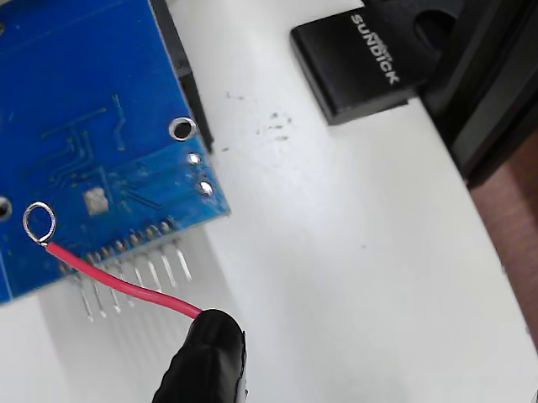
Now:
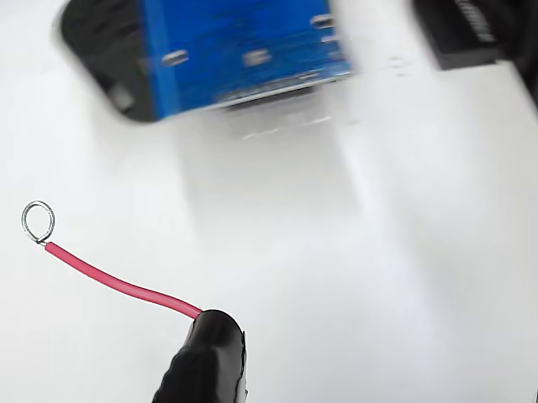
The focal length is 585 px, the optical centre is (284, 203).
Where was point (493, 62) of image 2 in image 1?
[404, 103]
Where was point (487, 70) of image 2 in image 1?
[395, 114]
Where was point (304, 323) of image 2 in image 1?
out of view
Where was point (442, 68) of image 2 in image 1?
[335, 122]
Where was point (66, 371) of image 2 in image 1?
out of view
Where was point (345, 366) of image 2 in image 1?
out of view
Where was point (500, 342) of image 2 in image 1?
out of view
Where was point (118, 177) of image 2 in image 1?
out of view
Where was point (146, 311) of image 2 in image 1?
out of view
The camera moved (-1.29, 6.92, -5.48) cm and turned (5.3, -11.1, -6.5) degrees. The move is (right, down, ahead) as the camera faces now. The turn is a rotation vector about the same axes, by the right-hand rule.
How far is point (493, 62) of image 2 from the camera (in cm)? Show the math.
In image 1: (404, 103)
Lens distortion: too large to triangulate
Depth by eye ~ 30.7 cm
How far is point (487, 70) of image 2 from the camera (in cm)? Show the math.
In image 1: (395, 114)
Lens distortion: too large to triangulate
Depth by eye ~ 30.6 cm
